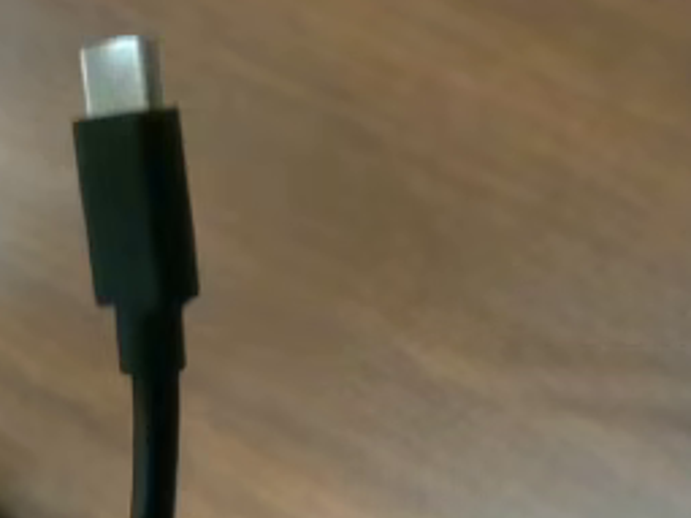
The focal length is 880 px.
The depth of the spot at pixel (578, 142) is 316mm.
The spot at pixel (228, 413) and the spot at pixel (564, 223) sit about 139mm from each other.
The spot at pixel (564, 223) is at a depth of 320mm.
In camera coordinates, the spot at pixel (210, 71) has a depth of 323mm.
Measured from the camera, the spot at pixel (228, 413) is 338mm away.
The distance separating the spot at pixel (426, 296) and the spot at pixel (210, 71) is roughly 113mm.
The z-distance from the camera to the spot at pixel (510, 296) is 324mm.
